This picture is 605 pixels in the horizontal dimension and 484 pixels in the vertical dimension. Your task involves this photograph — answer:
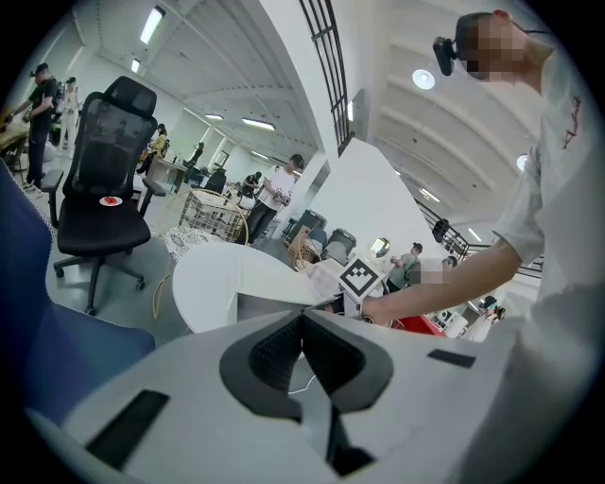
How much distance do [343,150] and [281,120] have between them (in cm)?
197.7

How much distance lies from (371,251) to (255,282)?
12.056ft

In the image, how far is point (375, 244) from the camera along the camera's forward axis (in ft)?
11.347

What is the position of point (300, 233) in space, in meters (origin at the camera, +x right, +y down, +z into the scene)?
(-0.031, -0.196, 3.110)

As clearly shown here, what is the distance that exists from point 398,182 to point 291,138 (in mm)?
3254

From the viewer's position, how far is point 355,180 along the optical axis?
362.0 centimetres

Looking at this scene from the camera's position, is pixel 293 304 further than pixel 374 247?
No

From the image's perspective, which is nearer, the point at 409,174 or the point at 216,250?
the point at 216,250

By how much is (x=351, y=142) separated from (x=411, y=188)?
5.396 metres

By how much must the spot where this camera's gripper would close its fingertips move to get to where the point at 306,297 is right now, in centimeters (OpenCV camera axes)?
(0.7, 10.5, 28.2)

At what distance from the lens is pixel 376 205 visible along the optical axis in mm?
3465

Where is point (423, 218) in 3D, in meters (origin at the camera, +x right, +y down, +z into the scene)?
(3.278, -0.621, 3.121)

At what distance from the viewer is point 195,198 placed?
56.44 inches

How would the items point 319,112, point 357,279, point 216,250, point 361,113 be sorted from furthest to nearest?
point 361,113, point 319,112, point 216,250, point 357,279

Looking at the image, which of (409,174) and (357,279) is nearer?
(357,279)

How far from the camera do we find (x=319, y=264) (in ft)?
3.507

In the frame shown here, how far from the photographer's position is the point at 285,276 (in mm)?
427

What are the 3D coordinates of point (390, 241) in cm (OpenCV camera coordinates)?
(231.7, -1.1, 336.0)

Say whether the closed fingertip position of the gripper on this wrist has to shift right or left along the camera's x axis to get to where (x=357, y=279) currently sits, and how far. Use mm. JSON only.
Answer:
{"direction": "right", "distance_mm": 95}

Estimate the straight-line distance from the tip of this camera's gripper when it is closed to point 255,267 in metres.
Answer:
0.304

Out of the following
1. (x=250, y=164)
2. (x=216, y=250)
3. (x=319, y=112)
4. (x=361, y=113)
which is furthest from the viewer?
(x=250, y=164)

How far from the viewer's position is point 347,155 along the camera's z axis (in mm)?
3695

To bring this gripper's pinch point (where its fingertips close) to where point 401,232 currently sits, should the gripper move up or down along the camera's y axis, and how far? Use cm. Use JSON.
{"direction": "up", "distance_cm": 31.2}

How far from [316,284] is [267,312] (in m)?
0.696

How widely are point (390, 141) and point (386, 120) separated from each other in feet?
3.638

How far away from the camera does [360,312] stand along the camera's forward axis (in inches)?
8.84

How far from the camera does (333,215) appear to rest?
377.3cm
